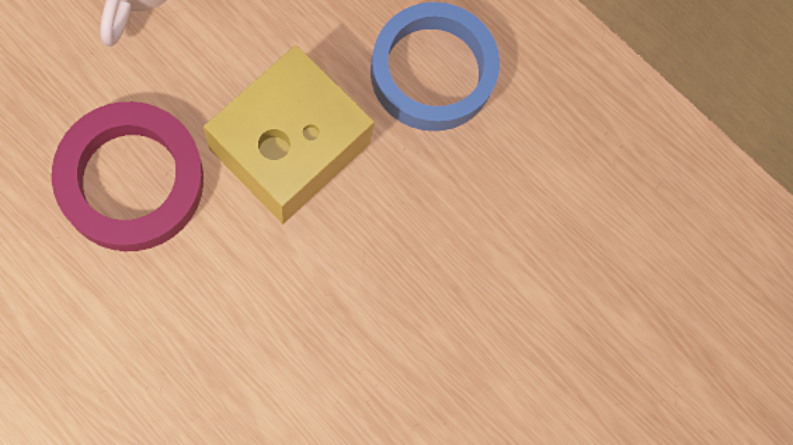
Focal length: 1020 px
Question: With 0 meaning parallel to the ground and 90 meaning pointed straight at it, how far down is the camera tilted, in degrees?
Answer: Approximately 75°.

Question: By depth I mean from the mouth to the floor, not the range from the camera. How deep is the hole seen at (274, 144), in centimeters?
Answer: Approximately 2 cm.

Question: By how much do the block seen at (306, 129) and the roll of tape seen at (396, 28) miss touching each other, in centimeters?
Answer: Approximately 3 cm.

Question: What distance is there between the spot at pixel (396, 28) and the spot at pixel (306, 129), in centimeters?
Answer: Approximately 12 cm.

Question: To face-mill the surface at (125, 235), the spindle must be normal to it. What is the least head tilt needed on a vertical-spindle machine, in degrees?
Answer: Approximately 0°.

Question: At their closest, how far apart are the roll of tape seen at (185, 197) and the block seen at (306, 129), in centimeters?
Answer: Approximately 1 cm.

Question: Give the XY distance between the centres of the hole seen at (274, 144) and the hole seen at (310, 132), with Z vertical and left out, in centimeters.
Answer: Approximately 3 cm.

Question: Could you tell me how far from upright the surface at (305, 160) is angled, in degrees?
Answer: Approximately 90°.

